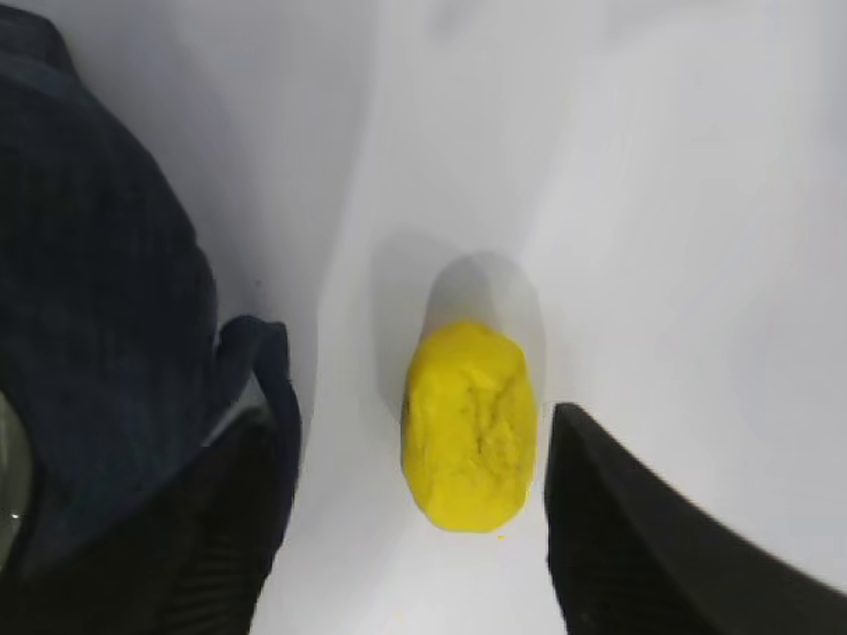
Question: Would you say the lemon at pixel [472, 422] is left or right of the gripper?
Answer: Right.

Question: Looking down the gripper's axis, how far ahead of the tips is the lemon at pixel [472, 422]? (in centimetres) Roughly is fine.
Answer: Around 9 cm.

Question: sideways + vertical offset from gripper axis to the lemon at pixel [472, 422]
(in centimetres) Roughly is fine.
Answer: Right: 2 cm, down: 5 cm.

